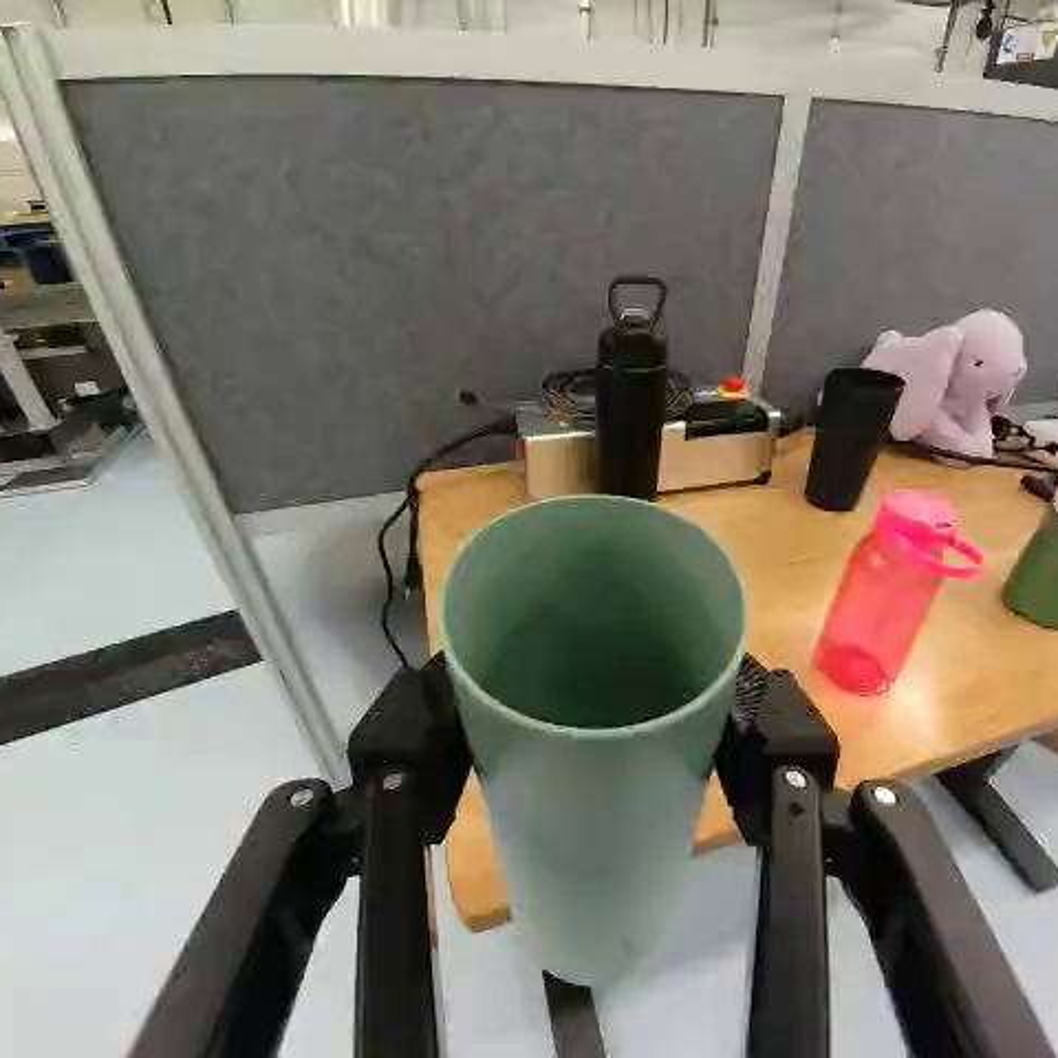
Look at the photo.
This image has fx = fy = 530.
Of the two, the black cup and the pink bottle at (891, 602), the one nearest the camera is the pink bottle.
Of the two, the black bottle at (633, 408) and the plush toy, the one nearest the camera is the black bottle.
The depth of the metal box is 27.7 inches.
The width across the black cup works out to 3.1 inches.
The real-world length of the black cup comes to approximately 7.2 inches.
